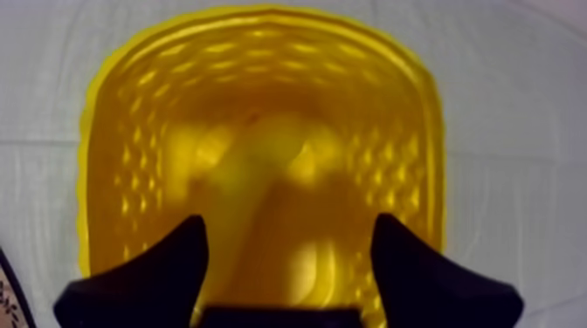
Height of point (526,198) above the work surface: 0.000 m
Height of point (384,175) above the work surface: 0.050 m
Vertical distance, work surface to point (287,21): 0.096 m
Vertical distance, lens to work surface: 0.253 m
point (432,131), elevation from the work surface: 0.097 m
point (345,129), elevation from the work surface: 0.019 m
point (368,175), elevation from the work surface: 0.034 m
